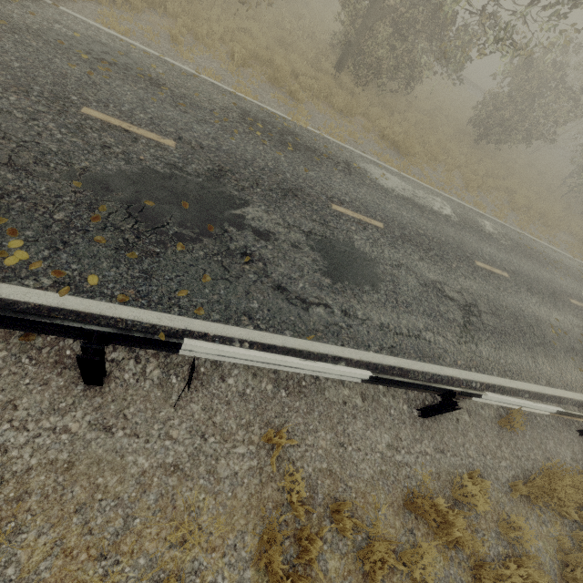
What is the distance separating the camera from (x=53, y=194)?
4.05 metres

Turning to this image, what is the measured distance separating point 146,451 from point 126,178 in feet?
13.2

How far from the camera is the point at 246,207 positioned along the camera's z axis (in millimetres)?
5590

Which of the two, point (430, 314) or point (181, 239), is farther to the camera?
point (430, 314)

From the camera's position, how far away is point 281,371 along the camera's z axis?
14.3 ft

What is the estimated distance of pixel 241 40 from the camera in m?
9.90

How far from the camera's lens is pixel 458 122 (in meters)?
18.0

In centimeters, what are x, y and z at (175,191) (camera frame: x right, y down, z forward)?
(-200, -172, 502)

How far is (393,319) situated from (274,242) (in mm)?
2787

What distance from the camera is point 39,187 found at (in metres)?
4.02

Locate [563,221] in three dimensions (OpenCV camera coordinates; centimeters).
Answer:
(1587, -407, 1702)

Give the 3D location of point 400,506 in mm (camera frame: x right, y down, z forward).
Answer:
(1533, 3021, 4105)

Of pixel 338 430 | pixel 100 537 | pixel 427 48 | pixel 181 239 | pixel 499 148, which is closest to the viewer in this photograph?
pixel 100 537

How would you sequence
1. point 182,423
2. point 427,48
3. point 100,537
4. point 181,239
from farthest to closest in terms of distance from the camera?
point 427,48 → point 181,239 → point 182,423 → point 100,537

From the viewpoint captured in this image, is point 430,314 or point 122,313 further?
point 430,314

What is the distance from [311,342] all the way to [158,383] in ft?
7.55

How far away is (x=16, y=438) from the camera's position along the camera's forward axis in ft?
9.25

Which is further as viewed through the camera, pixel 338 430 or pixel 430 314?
pixel 430 314

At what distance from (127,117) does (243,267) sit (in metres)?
3.69

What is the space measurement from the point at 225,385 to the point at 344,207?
5109mm

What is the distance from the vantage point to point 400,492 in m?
4.21

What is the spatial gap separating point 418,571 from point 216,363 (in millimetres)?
3403

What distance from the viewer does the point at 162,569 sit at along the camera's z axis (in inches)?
109
